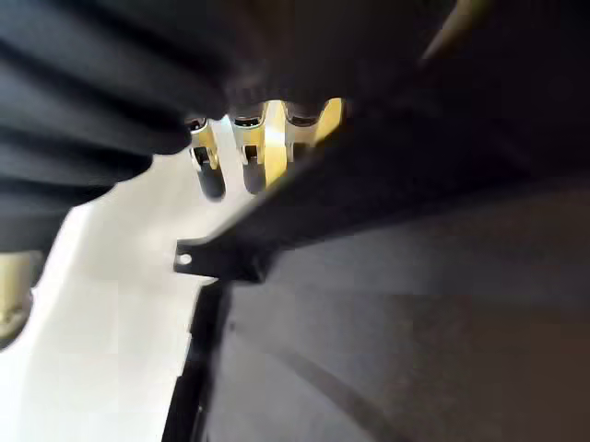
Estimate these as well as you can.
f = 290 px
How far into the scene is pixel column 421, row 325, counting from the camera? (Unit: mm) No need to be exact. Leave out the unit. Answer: 105
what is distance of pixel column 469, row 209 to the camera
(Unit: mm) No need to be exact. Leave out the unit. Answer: 112
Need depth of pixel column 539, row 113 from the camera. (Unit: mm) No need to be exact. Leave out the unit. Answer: 101
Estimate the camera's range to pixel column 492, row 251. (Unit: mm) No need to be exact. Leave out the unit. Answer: 99
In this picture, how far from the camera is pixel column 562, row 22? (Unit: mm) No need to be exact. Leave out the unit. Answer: 87
